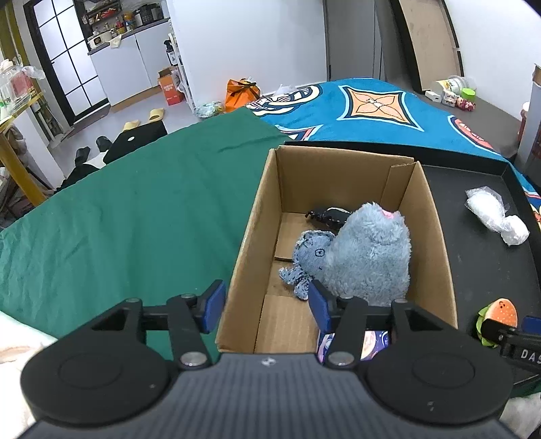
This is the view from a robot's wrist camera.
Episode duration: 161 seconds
**In this picture, how far from the camera is the bright blanket at [372, 111], in centimeters? Reply in plain English.**
The depth is 44.7 cm.

**From this vantage point, how far off is point [313, 208], in centimeters? Reply in plain English.**
The depth is 27.9 cm.

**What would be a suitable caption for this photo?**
A robot gripper reaches toward an open cardboard box holding grey plush toys.

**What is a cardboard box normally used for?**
It is normally used for storing, packing or shipping things.

**So is the point at [98, 40] further from the camera than 86 cm, would you say?**
yes

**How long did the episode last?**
161 seconds

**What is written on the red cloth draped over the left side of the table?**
The cloth there is green, with no visible writing.

